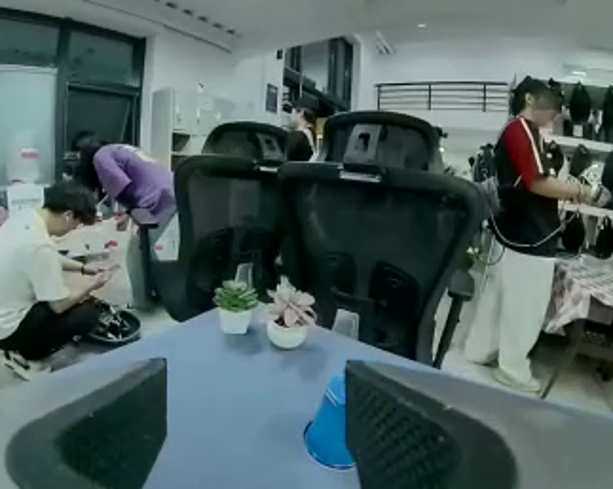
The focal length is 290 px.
closer to camera: the point at x=137, y=135 or the blue cup at x=327, y=431? Answer in a sentence.
The blue cup at x=327, y=431 is closer.
Does the point at x=306, y=6 fall at a range of less than 7 ft from the camera? (yes/no)
No
Which is the more faraway one, the point at x=405, y=182 or the point at x=162, y=63? Answer in a sentence.
The point at x=162, y=63 sits farther back.
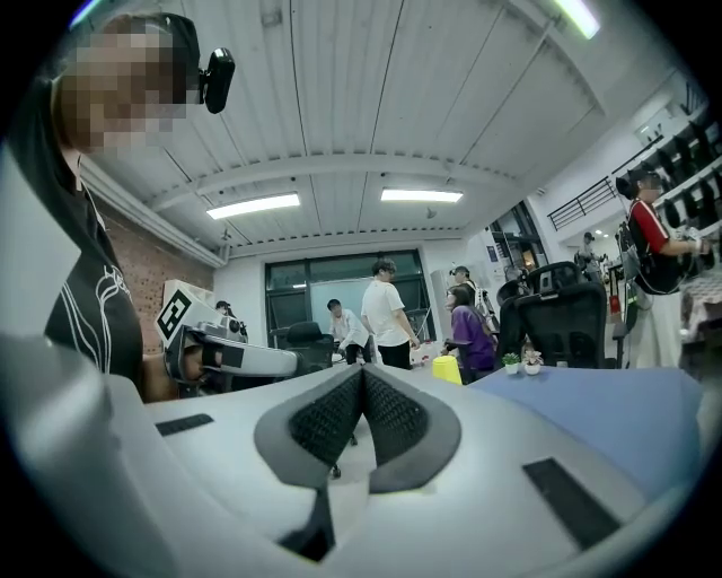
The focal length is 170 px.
closer to camera: the point at x=516, y=212 or the yellow cup at x=447, y=368? Answer in a sentence.
The yellow cup at x=447, y=368 is closer.
Does the point at x=217, y=250 fall at a range of less than 5 ft from the camera? (yes/no)
No
Which is the more faraway one, the point at x=419, y=186 or the point at x=309, y=263? Answer in a sentence.
The point at x=309, y=263 sits farther back.
